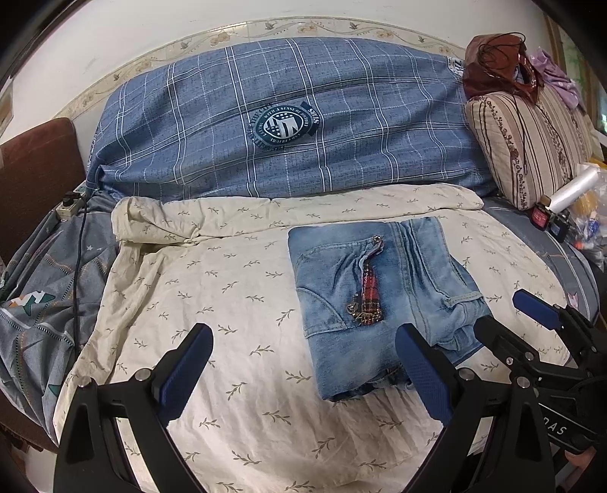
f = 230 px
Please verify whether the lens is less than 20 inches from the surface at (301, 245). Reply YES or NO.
YES

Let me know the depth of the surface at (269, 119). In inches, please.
17.7

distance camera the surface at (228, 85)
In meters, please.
0.407

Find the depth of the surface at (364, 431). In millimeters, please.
170

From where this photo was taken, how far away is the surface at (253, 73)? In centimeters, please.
40.4

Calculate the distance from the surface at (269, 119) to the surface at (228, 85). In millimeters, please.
139

